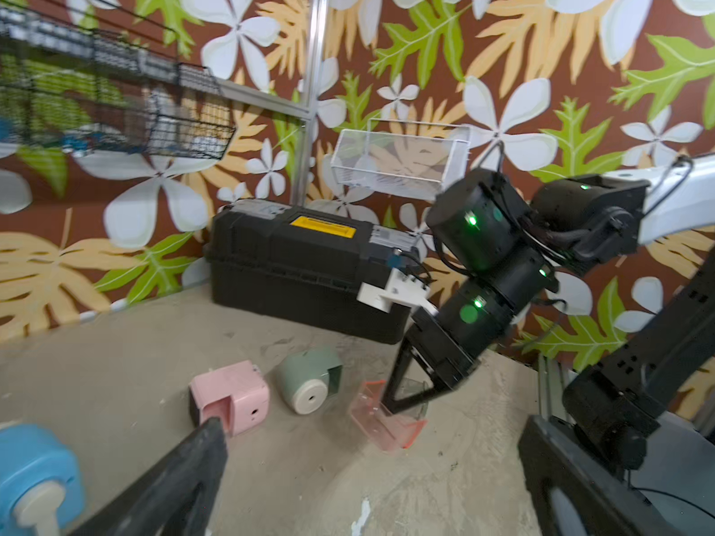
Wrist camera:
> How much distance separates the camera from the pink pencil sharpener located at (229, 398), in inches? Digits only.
14.6
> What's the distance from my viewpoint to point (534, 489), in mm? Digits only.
86
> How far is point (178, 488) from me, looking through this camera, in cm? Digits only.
7.7
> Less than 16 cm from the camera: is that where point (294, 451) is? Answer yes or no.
no
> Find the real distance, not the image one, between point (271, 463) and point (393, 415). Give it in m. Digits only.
0.168
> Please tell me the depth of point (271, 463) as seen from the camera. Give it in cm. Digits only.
36.3
